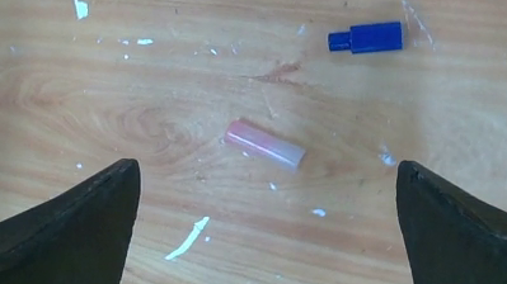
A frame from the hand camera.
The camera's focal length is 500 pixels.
> Exercise: find the lateral displacement from the fingertips to the blue pen cap at pixel column 369, row 37. Answer in centimeters. Leave out the unit. Count right as positive.
5.1
> Is the gripper's aim off the pale pink cap at pixel column 250, row 138 by no more than 4 cm?
no
> Please estimate how far the pale pink cap at pixel column 250, row 138 lies ahead of the gripper tips along its pointing axis. Answer in centimeters. Leave out the unit.
6.8
> Tell me how far into the scene the blue pen cap at pixel column 369, row 37 sits, measured from the camera. Answer in centimeters. Leave out the unit.
22.3
